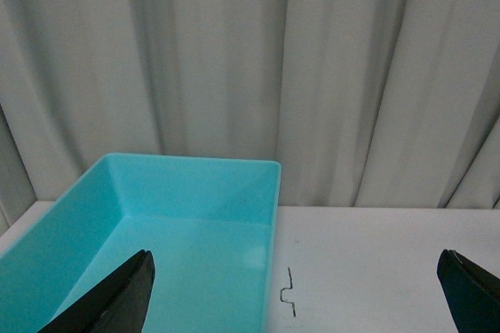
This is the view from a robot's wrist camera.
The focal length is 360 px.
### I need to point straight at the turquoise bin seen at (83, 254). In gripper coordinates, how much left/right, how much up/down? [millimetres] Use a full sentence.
To center the turquoise bin seen at (83, 254) on the tool axis, the gripper moves 222 mm to the left and 224 mm down.

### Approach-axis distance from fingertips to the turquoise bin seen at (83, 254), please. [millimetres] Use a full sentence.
The forward offset of the turquoise bin seen at (83, 254) from the gripper's fingertips along the gripper's axis is 247 mm.

